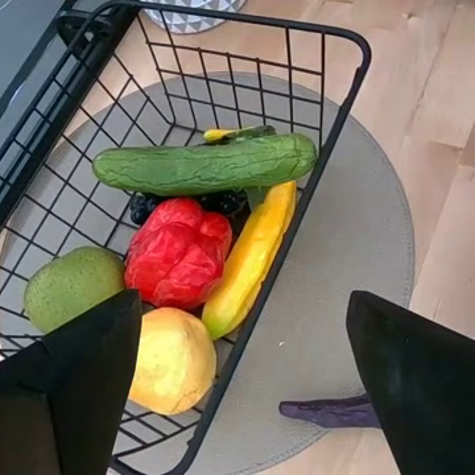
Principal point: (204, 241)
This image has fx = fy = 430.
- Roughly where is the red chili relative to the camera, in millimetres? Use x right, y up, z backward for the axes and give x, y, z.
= (-17, -6, -284)
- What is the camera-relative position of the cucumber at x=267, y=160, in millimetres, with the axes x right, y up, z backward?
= (39, 50, -264)
